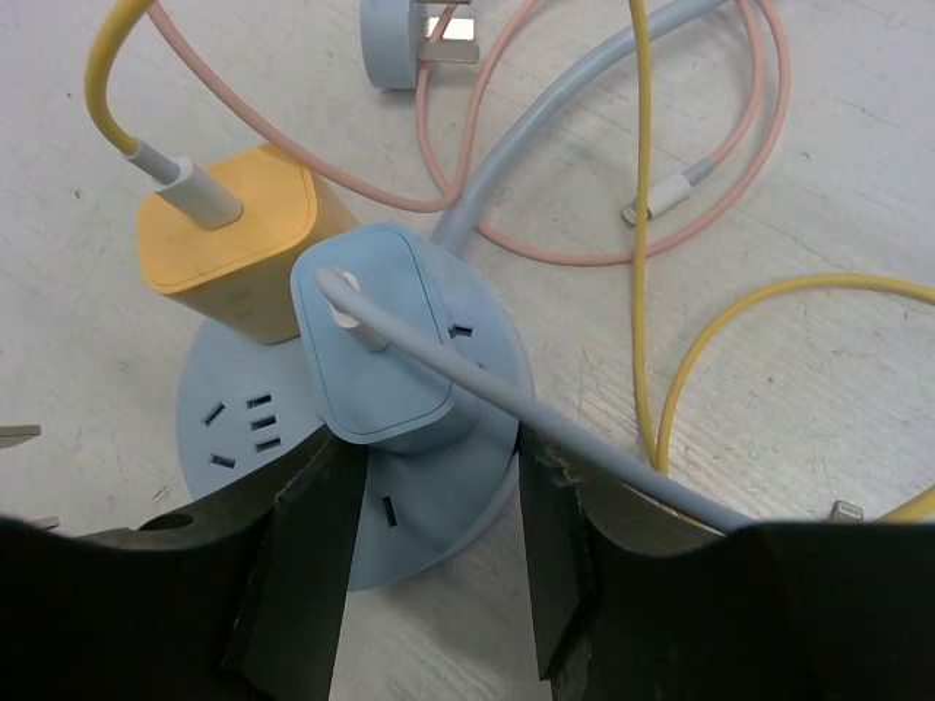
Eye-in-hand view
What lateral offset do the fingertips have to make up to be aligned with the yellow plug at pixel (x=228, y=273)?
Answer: 1.7 in to the left
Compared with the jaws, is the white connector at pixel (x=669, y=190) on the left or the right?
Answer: right
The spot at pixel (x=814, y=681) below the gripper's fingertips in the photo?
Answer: yes
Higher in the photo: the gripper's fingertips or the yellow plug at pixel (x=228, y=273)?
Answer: the yellow plug at pixel (x=228, y=273)
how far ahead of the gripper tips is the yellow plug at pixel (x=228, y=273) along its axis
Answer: 0.3 in
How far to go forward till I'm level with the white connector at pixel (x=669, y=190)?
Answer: 2.4 in
